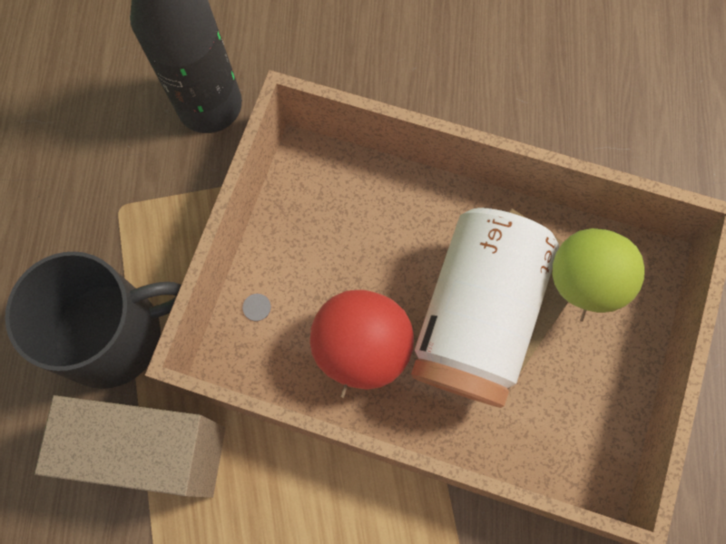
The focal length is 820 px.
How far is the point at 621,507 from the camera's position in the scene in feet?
2.055

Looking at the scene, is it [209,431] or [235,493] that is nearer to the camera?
[209,431]

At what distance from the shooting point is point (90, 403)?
1.868ft

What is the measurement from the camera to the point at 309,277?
684 millimetres

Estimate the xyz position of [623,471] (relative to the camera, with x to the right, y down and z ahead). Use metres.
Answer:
(0.202, 0.154, 0.634)

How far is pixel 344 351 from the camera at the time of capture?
591mm

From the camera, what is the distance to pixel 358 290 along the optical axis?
2.032ft

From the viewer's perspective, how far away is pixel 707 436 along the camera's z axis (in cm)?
64.4

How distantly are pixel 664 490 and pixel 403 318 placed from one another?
21.7cm

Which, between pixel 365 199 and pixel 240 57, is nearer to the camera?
pixel 365 199

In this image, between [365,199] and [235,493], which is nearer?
[235,493]

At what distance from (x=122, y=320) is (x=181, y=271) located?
112 mm

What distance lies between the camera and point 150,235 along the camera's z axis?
70.1cm

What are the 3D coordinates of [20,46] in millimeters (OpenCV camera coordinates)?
(-318, -209, 758)

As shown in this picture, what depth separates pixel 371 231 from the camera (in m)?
0.694

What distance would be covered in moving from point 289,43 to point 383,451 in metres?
0.389

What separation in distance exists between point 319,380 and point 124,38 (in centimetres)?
37.0
